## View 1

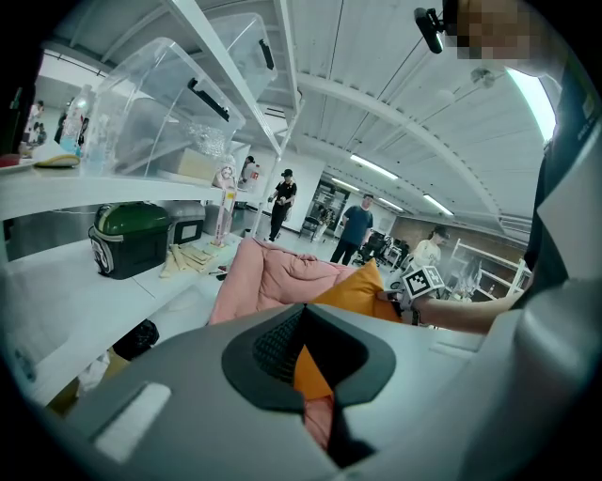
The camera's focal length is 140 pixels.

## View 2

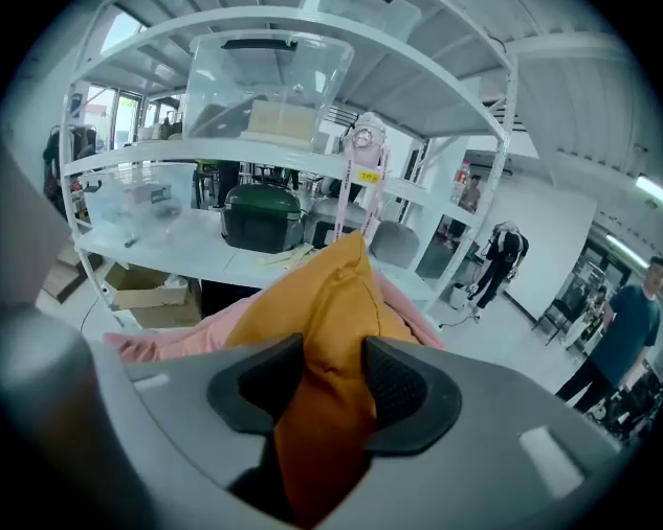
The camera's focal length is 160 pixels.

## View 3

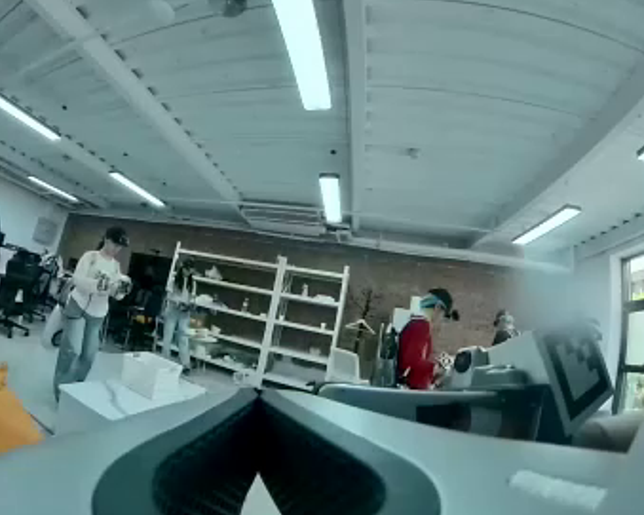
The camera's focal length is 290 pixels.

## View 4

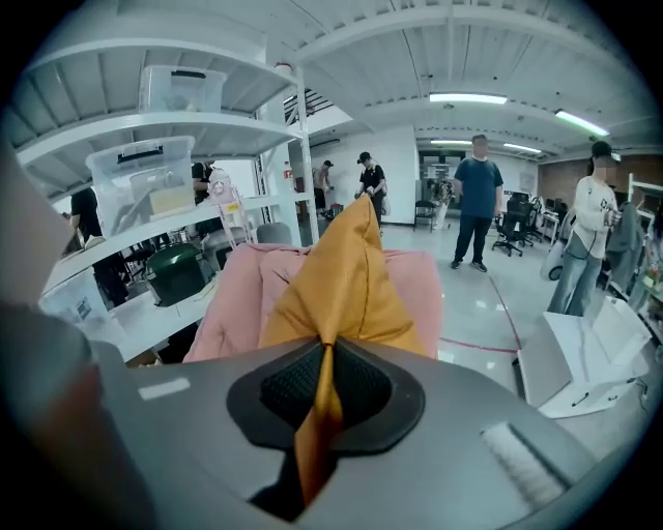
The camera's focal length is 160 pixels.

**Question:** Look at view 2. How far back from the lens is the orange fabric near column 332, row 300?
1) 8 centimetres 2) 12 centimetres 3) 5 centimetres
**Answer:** 2

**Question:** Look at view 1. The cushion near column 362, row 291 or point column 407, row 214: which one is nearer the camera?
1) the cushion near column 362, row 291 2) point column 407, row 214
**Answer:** 1

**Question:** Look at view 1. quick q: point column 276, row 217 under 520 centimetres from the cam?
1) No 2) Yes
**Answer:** 2

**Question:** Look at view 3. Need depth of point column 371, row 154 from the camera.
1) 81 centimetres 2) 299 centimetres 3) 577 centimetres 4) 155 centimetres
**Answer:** 2

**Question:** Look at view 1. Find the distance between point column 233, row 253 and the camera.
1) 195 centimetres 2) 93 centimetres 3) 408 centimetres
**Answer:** 2

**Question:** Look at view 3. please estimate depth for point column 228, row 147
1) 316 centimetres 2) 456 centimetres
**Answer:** 1

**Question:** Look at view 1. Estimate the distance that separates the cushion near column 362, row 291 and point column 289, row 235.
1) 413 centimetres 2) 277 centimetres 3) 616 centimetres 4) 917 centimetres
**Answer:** 1

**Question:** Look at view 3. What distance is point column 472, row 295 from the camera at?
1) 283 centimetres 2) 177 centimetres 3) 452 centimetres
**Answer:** 3

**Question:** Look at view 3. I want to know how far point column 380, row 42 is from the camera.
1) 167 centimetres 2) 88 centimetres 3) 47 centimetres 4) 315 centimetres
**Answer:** 1

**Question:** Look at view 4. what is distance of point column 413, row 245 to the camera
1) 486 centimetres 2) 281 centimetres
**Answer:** 2

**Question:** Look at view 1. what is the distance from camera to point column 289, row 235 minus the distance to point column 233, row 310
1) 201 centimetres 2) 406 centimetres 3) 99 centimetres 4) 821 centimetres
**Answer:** 2

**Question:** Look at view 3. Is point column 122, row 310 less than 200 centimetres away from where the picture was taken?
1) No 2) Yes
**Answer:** 1

